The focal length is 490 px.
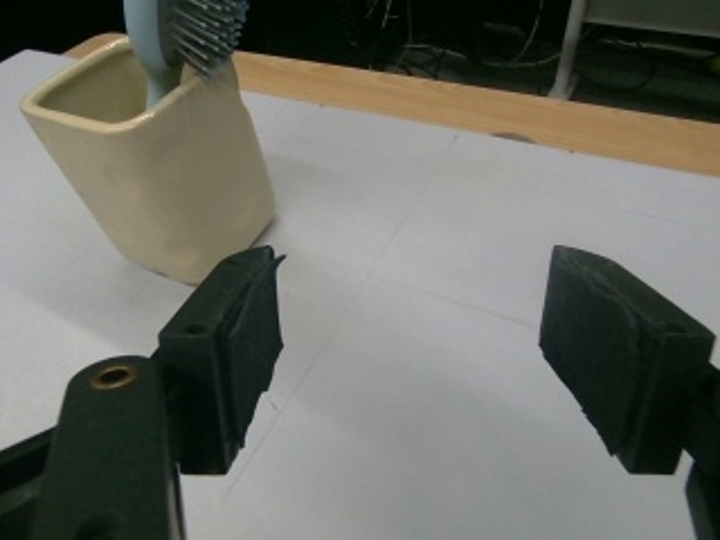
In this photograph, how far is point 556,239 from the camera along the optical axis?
0.277m

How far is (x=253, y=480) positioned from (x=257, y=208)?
148mm

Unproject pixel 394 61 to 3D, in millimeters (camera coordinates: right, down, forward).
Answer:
(131, -776, 1815)

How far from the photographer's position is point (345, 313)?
260 mm

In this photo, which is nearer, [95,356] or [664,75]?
[95,356]

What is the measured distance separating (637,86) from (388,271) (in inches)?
67.26

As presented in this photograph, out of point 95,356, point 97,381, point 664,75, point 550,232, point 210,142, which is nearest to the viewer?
point 97,381

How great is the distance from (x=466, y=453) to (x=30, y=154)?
1.362 ft

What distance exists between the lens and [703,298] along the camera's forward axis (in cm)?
24.0

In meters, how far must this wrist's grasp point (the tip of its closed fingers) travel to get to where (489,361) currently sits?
0.134

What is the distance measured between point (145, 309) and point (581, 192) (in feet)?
0.886

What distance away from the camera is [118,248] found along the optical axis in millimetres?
288

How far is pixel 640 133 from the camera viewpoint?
36.6cm

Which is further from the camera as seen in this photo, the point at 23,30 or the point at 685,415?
the point at 23,30

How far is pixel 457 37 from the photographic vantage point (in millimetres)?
1759

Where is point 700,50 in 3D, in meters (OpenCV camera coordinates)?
(1.142, -0.735, 1.594)

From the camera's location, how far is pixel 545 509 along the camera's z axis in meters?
0.186

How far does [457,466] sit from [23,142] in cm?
43.7

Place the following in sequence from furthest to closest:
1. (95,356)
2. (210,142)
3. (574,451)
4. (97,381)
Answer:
(95,356) → (210,142) → (574,451) → (97,381)

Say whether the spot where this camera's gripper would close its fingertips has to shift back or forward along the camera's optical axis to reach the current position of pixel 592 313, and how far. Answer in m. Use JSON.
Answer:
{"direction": "back", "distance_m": 0.028}

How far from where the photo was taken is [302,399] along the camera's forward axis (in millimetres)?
230

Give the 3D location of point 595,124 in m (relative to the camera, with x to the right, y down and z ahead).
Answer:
(0.185, -0.114, 0.379)

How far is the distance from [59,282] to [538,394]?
0.281 metres

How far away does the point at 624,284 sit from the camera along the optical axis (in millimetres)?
83

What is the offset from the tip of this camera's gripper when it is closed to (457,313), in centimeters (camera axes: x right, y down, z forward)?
(3.9, 1.6, 13.9)

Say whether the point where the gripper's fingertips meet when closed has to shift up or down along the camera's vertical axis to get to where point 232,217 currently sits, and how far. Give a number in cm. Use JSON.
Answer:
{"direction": "up", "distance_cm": 3.5}

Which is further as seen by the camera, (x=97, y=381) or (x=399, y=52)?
(x=399, y=52)
